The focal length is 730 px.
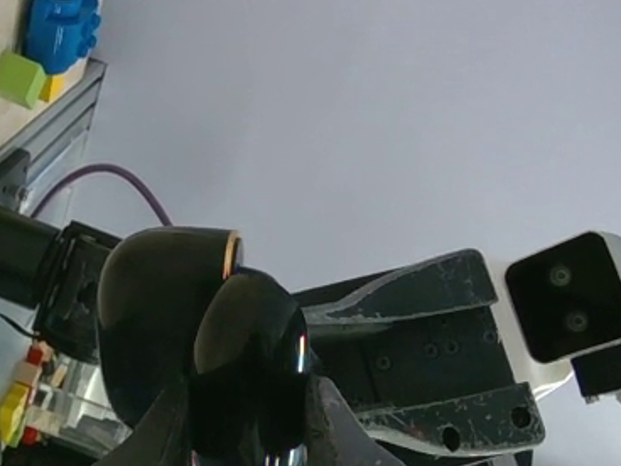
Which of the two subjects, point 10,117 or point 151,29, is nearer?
point 10,117

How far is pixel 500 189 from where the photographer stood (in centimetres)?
79.5

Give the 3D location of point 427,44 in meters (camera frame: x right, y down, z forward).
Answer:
(0.110, -0.179, 0.731)

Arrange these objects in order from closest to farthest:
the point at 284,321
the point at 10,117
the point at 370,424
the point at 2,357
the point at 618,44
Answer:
the point at 284,321, the point at 370,424, the point at 10,117, the point at 618,44, the point at 2,357

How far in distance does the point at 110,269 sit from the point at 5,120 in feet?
1.381

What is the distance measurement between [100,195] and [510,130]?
0.453 meters

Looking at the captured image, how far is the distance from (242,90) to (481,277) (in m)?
0.541

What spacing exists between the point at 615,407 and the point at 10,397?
2.461ft

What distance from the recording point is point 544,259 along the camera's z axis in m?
0.284

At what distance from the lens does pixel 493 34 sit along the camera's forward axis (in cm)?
72.3

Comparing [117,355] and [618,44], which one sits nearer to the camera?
[117,355]

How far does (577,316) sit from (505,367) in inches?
1.48

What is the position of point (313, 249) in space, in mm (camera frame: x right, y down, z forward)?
(1, 20, 846)

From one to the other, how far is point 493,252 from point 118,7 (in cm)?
47.4

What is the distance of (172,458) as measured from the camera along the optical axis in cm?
9.9

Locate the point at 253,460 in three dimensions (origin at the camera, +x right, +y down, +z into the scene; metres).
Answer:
(-0.010, 0.041, 0.128)

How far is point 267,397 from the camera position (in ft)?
0.423

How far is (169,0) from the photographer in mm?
727

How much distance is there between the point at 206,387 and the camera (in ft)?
0.415

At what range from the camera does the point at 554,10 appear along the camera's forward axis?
70.9 cm

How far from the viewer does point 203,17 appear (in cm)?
73.1

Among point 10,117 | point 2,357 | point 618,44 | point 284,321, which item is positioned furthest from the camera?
point 2,357
